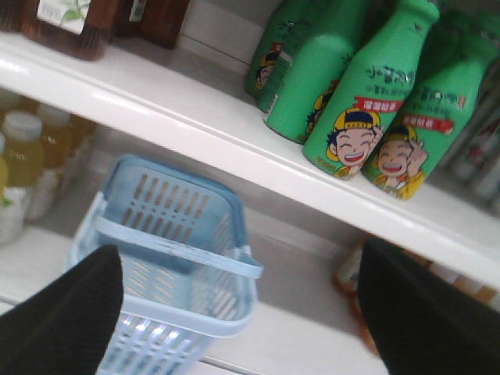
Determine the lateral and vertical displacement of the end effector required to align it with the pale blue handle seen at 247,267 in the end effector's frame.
10mm right, 155mm down.
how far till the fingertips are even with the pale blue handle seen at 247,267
217mm forward.
